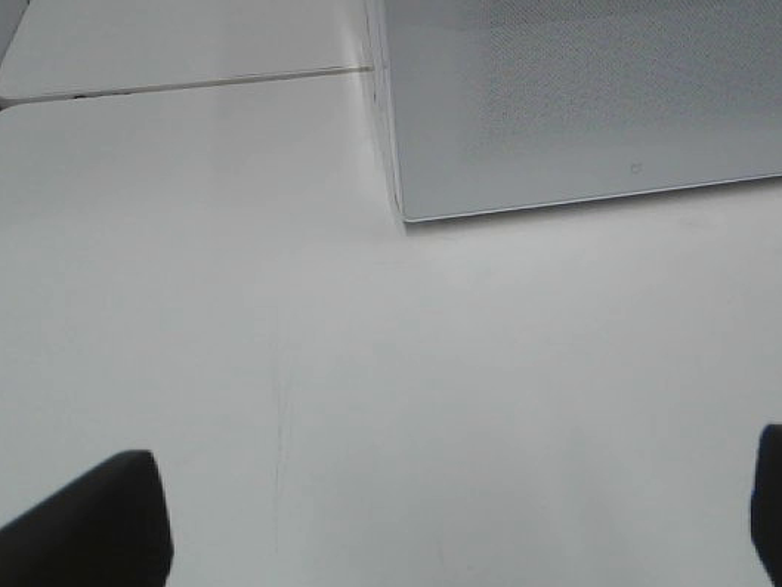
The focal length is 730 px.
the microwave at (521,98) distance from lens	46 centimetres.
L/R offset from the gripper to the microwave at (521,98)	Right 4 centimetres.
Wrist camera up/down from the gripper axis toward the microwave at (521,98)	Up.
